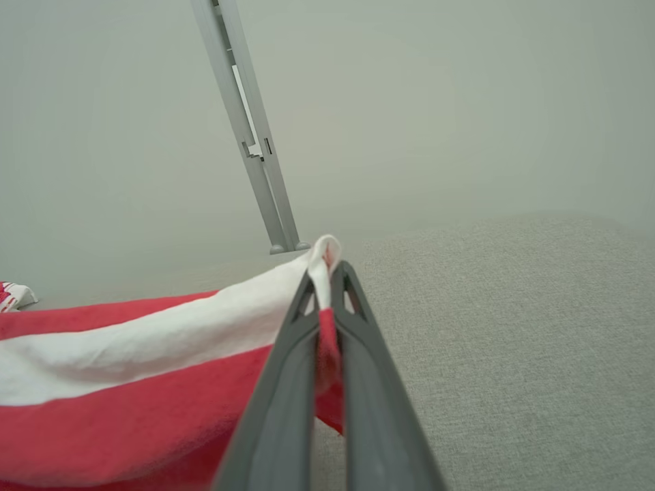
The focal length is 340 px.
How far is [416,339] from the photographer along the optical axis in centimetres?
31.0

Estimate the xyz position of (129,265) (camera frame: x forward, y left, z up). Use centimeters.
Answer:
(90.0, 54.4, -5.6)

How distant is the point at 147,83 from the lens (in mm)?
689

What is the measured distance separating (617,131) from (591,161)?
0.074 metres

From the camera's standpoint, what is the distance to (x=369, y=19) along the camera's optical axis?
62.4 centimetres

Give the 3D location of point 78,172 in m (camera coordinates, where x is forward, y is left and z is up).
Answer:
(0.782, 0.601, 0.177)

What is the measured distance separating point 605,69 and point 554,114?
11.8 centimetres

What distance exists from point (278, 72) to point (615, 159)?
0.747m

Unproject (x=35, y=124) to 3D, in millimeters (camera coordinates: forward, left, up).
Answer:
(731, 672, 279)

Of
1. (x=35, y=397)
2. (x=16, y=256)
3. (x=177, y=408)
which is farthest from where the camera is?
(x=16, y=256)

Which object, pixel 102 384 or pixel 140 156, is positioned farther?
pixel 140 156

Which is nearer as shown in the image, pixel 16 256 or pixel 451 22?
pixel 451 22

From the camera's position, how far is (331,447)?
21.5cm

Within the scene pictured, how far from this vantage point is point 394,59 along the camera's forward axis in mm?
653

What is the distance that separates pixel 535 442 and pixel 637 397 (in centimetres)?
8.4

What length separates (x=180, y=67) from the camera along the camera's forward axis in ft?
2.214

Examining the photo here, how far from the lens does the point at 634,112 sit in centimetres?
68.5

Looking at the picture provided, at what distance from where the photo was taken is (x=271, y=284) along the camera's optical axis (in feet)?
0.394

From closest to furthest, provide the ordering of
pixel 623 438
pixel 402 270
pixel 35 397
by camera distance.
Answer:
1. pixel 35 397
2. pixel 623 438
3. pixel 402 270

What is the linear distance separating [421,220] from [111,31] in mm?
773

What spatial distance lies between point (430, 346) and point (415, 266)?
0.134 meters

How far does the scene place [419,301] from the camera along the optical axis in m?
0.354
